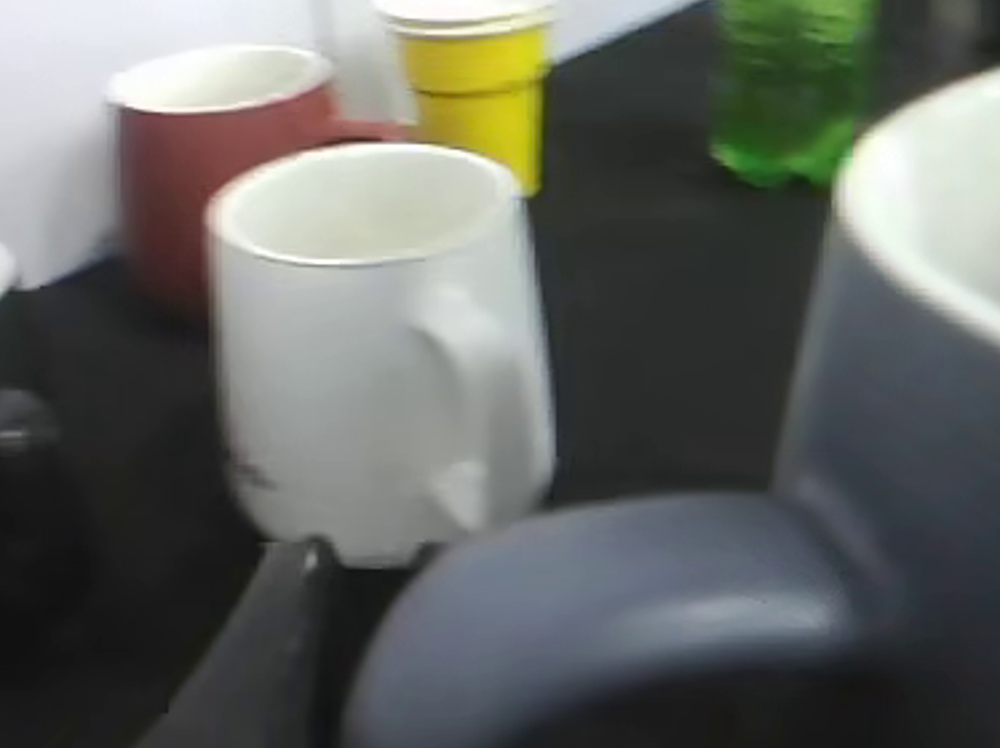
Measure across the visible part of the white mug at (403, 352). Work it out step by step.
True size ≈ 8.6 cm
Edge pixels: (218, 374), (544, 336)
Size in pixels = √((544 - 218)² + (374 - 336)²) = 328 px
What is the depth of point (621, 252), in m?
0.49
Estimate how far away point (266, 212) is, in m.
0.37
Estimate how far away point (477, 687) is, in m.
0.08
